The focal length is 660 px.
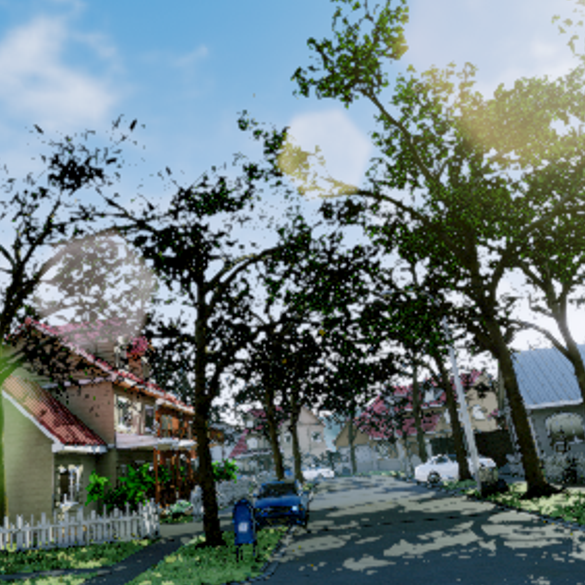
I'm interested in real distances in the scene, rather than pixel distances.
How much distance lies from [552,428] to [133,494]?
83.9ft

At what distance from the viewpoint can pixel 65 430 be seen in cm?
2690

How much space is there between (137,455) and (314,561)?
67.9 feet

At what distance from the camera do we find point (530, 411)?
39.8m

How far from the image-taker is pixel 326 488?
165ft

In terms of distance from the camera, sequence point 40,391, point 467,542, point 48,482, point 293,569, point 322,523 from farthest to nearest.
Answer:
point 40,391
point 48,482
point 322,523
point 467,542
point 293,569

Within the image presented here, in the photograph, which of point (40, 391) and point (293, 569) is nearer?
point (293, 569)

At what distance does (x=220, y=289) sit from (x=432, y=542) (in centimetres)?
875

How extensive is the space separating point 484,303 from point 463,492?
10.1 m

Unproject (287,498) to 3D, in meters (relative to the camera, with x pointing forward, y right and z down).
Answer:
(22.75, -0.35, 6.58)

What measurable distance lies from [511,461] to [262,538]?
74.8ft

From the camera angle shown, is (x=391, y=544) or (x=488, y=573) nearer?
(x=488, y=573)

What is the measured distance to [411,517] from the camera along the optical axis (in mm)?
22570

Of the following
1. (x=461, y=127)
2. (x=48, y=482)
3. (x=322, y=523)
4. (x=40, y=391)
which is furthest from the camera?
(x=40, y=391)

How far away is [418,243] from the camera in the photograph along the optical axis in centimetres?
2981

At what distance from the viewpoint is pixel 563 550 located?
13.5m

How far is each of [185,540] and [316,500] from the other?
1655 centimetres

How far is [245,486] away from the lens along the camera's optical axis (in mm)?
47010

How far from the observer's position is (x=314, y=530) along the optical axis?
71.7 ft

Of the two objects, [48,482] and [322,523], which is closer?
[322,523]

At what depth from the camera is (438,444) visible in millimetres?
61767

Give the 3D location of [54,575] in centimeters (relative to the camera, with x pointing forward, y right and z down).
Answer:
(1605, -571, 657)

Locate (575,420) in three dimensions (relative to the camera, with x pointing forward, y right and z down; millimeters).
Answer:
(39262, 15139, 6640)
